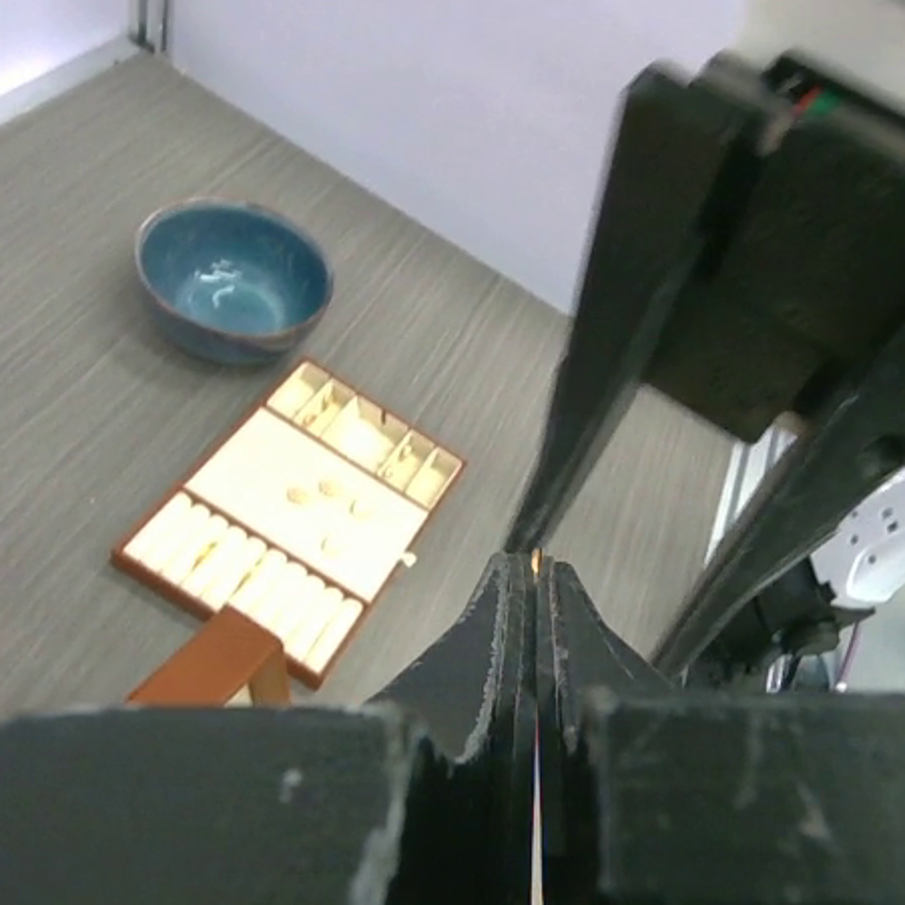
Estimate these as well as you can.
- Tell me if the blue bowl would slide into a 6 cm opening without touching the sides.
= no
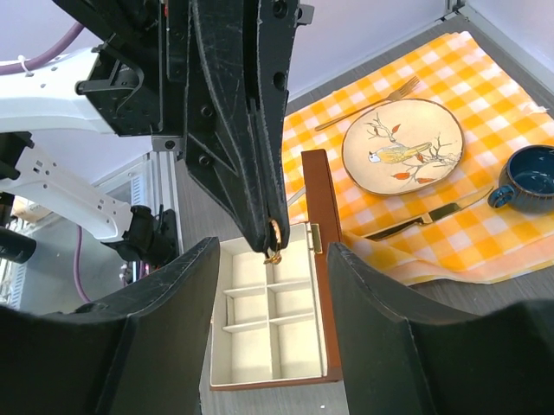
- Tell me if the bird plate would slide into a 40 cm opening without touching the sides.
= yes
